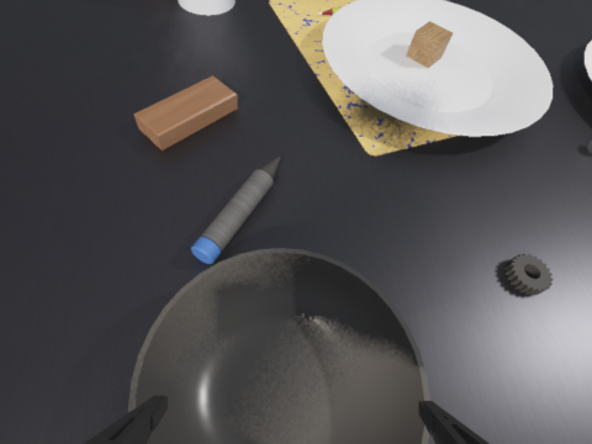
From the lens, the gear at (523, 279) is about 0.256 metres away.
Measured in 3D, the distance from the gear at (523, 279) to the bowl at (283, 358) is 0.178 metres.
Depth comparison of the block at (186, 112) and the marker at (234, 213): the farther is the block.
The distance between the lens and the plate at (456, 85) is 0.378 metres.
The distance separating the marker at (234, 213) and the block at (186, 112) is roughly 0.108 metres.
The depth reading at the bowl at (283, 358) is 0.215 metres.
